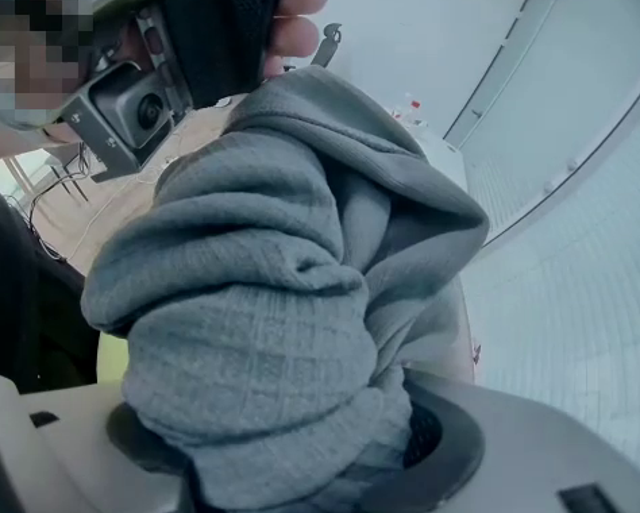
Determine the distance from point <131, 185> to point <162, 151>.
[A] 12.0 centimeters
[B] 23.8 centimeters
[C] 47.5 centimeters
[C] 47.5 centimeters
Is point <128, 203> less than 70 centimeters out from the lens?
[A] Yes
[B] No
[B] No
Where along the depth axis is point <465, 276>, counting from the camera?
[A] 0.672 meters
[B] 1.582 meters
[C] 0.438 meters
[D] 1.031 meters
[A] 0.672 meters
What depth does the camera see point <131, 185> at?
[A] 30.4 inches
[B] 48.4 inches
[B] 48.4 inches
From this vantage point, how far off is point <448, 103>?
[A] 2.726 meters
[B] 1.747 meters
[B] 1.747 meters
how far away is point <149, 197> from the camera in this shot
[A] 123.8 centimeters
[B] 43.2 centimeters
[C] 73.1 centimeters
[A] 123.8 centimeters
